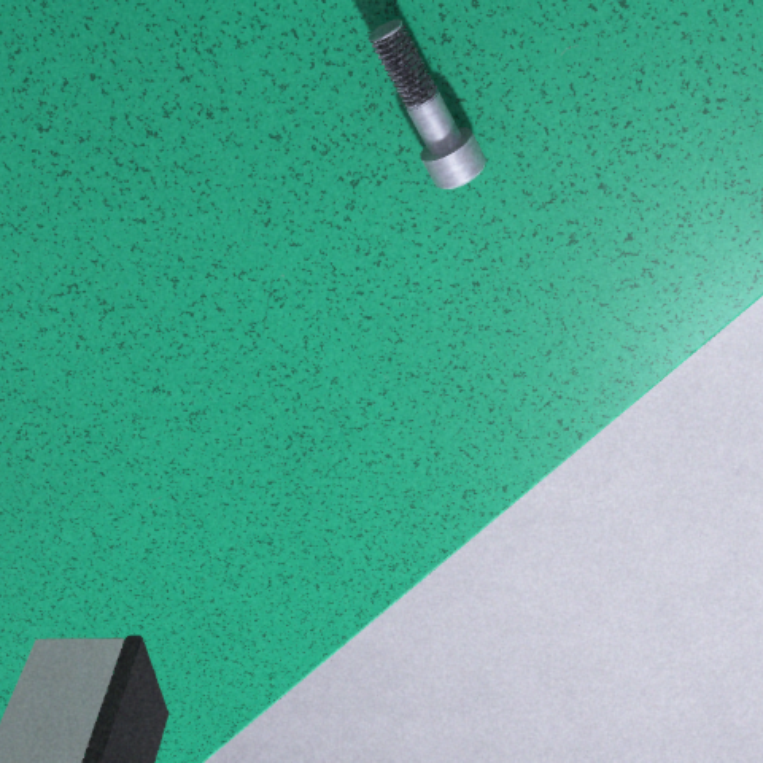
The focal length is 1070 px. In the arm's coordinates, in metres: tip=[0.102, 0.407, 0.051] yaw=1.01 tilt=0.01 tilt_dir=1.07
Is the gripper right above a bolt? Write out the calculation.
Bolt: at (428, 110)
Where the gripper would land: (504, 214)
Gap right in the image ~ -0.015 m
Gap up in the image ~ 0.030 m
Image right, in the arm's axes = (cos(yaw), sin(yaw)) = (cos(1.01), sin(1.01)) = (0.532, 0.847)
Image up, in the arm's axes = (-sin(yaw), cos(yaw)) = (-0.847, 0.532)
Move = gap right * image right + gap up * image up = -0.015 * (0.532, 0.847) + 0.030 * (-0.847, 0.532) = (-0.033, 0.003) m
New position = tip + move = (0.102, 0.407) + (-0.033, 0.003) = (0.069, 0.410) m
Distance to move = sqrt((-0.033)**2 + 0.003**2) = 0.033 m
Lined up (within 0.02 m)? 0.033 >= 0.02, so no
